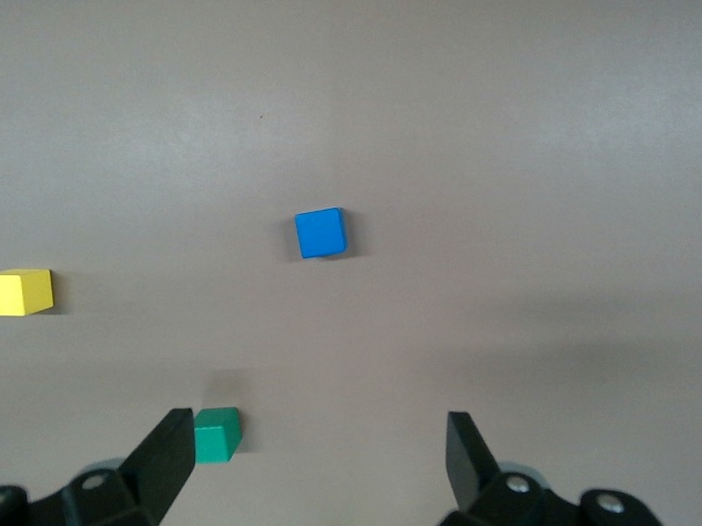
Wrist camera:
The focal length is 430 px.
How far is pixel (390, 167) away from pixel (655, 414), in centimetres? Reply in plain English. Measured point to point, pixel (390, 167) and pixel (655, 414) are 45.2 centimetres apart.
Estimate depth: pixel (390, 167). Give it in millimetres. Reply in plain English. Relative to the camera, pixel (390, 167) sits at a depth of 507 millimetres.
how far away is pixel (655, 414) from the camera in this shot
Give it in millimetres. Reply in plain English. From where the picture was taken, pixel (655, 414) is about 528 millimetres away.
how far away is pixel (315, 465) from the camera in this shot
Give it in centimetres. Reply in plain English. In camera coordinates, pixel (315, 465) has a depth of 57.2 centimetres.
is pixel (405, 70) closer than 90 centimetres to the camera yep
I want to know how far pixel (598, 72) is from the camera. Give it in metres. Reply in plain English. In this image, the depth of pixel (598, 72) is roughly 0.476 metres.
